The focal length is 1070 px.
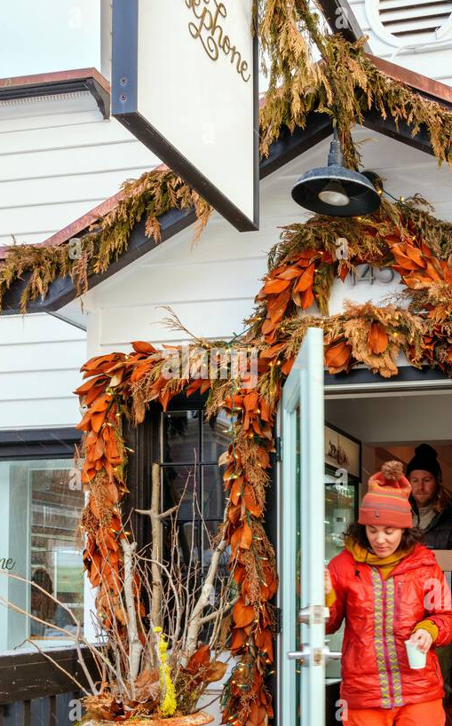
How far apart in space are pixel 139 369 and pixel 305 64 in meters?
1.49

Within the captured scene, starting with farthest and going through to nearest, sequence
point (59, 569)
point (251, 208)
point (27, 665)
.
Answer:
point (59, 569) → point (27, 665) → point (251, 208)

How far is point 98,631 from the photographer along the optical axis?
4.86 metres

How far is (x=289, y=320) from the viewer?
4.63m

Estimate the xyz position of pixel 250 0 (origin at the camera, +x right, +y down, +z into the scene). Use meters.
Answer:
(0.08, -1.21, 3.64)

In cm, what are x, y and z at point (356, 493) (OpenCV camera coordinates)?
(84, 84, 693)

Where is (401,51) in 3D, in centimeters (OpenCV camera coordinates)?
(106, -188, 659)

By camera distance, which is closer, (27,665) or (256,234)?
(27,665)

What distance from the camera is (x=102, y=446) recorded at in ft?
15.7

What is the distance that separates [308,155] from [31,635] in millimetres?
3270

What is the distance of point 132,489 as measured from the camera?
493 centimetres

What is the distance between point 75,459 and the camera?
16.1 feet

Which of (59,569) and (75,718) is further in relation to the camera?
(59,569)

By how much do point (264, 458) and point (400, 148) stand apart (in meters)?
1.51

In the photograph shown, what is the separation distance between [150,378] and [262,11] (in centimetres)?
168

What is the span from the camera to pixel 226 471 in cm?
462

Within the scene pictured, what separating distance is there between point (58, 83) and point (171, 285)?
237cm

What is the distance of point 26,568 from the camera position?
21.0ft

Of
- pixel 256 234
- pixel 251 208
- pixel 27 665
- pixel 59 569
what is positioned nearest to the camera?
pixel 251 208

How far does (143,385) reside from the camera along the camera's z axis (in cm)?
473

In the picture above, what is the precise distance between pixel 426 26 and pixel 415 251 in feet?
8.45

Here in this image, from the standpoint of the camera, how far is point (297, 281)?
15.4 ft

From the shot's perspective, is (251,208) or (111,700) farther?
(111,700)
